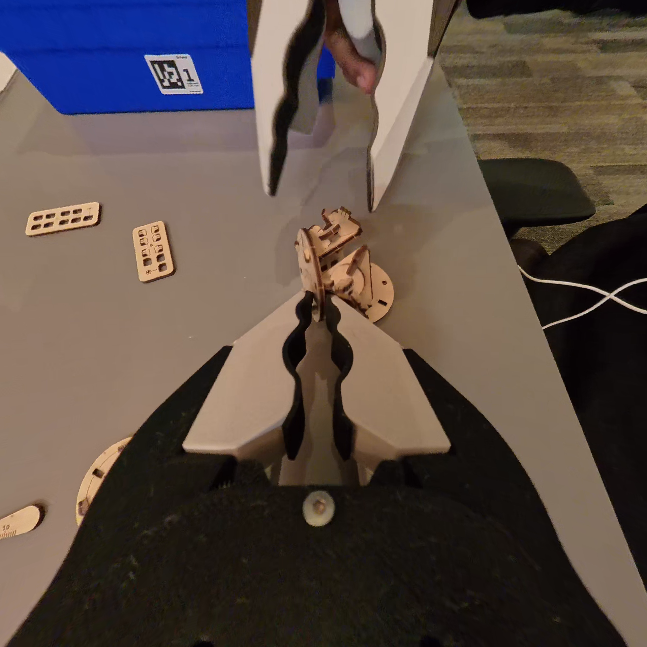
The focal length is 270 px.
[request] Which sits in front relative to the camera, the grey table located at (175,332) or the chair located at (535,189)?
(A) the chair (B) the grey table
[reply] B
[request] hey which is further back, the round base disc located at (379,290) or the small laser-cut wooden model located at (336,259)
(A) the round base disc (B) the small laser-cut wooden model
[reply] A
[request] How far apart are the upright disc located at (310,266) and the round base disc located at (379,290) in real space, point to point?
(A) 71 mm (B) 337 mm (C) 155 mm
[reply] A
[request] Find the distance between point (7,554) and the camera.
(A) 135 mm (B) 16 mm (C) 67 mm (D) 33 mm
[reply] A
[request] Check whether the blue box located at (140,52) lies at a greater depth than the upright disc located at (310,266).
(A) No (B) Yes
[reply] B
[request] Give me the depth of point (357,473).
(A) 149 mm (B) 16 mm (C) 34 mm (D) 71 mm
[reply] A
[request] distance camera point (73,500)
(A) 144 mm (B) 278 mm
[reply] A
